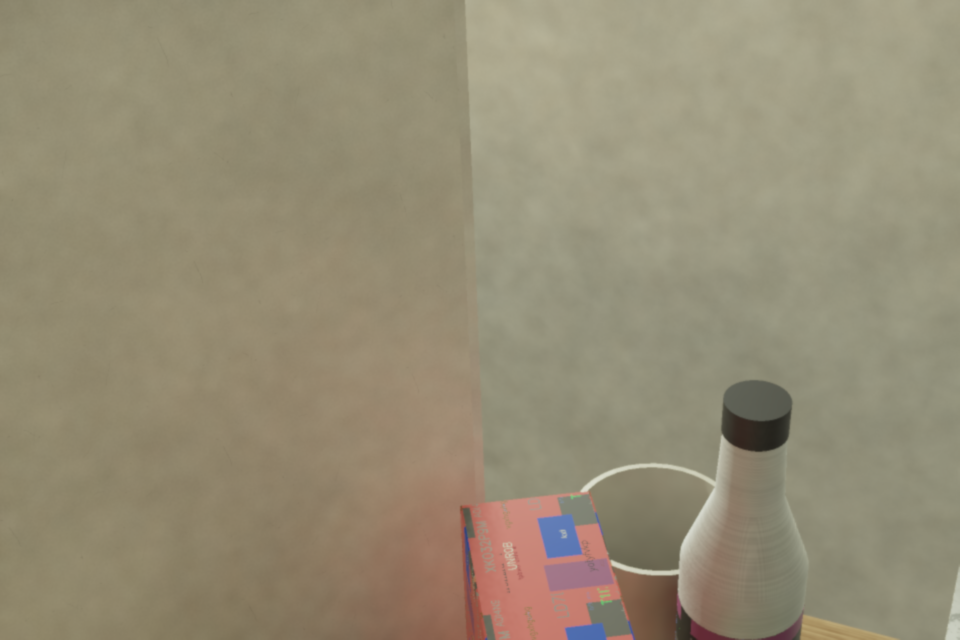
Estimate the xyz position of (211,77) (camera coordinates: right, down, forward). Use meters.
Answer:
(-0.098, -0.088, 0.548)

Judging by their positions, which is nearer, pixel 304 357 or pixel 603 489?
pixel 304 357

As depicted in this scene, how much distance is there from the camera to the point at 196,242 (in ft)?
1.893

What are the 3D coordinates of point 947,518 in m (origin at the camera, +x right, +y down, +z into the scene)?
(0.359, 0.153, 1.158)

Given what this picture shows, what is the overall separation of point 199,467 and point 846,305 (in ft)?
1.993

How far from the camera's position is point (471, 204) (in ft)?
2.120

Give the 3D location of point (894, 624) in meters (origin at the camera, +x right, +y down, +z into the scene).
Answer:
(0.340, 0.250, 1.235)

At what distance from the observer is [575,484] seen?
129.2 cm

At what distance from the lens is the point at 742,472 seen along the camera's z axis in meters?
0.666

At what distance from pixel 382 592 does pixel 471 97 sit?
19.80 inches

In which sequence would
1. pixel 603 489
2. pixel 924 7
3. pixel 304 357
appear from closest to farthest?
pixel 304 357, pixel 603 489, pixel 924 7

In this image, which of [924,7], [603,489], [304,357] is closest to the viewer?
[304,357]

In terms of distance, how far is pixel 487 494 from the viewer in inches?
52.78

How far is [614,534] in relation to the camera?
858 mm

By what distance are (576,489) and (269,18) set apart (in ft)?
2.639

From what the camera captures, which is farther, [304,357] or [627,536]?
[627,536]

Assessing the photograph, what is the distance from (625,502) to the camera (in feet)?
2.781

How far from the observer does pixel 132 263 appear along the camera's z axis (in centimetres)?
56.6

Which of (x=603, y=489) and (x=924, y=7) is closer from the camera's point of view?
(x=603, y=489)

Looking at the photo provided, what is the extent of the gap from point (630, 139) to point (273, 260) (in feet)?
1.769

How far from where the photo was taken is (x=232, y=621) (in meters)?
0.680

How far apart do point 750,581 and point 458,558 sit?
14.5 centimetres

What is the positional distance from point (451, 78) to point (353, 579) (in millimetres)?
247
